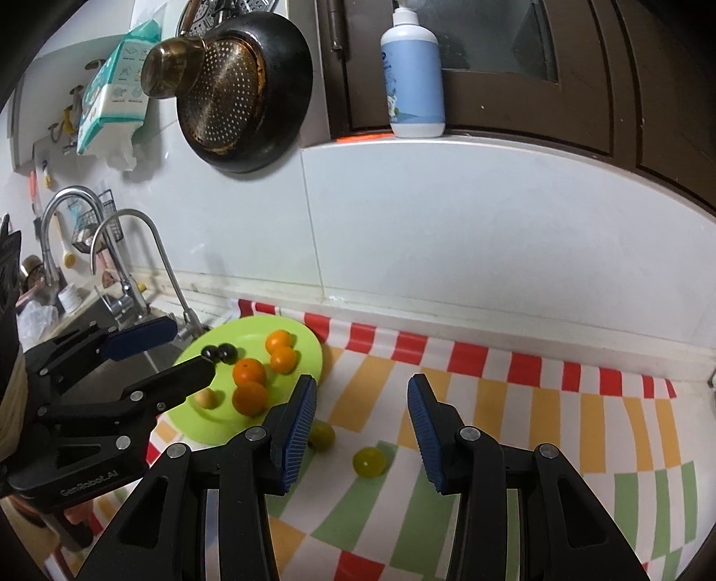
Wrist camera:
Comparing how far the metal strainer at pixel [242, 98] and the small tan fruit at pixel [207, 398] are from the camera, the farther is the small tan fruit.
Taking depth into account, the small tan fruit at pixel [207, 398] and the spot at pixel [235, 337] are 0.123 meters apart.
Between the soap bottle at pixel [414, 76] and the spot at pixel [548, 291], the one that comes first in depth is the soap bottle at pixel [414, 76].
Of the spot at pixel [577, 448] and the spot at pixel [204, 263], the one in front from the camera's view is the spot at pixel [577, 448].
From the lens, the spot at pixel [495, 192] is about 0.225 meters away.
In this image, the depth of the spot at pixel [372, 132] is roughly 0.288 meters.
From the lens, the spot at pixel [235, 337] is about 0.374 meters away.
